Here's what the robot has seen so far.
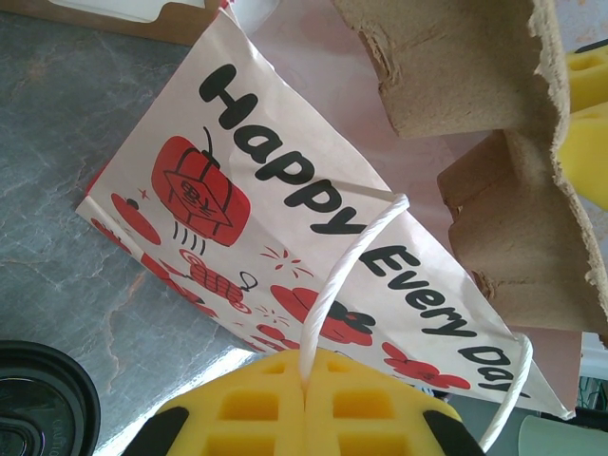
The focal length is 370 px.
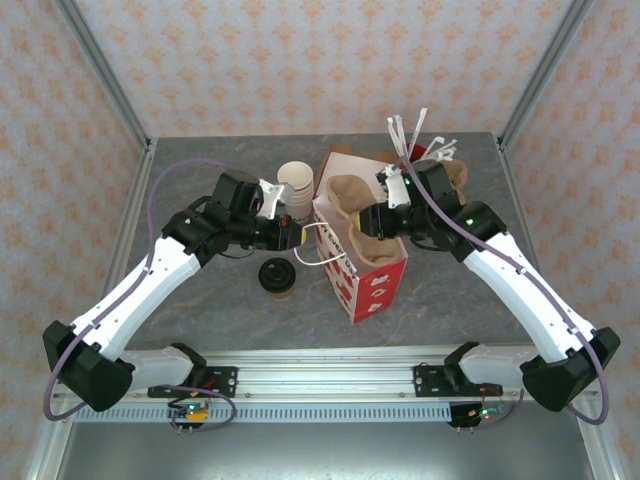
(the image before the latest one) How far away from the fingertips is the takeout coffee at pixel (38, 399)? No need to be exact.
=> roughly 153 mm
